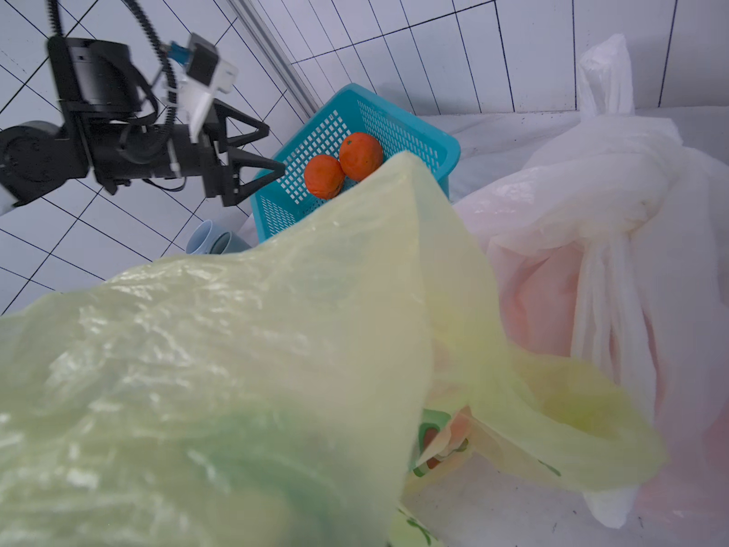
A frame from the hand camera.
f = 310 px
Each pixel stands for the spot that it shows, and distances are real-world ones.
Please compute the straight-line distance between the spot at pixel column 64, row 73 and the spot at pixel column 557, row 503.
Around 55.5 centimetres

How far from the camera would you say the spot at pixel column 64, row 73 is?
Around 27.1 centimetres

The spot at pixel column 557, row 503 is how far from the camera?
Around 24.2 centimetres

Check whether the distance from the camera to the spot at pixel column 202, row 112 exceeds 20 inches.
No

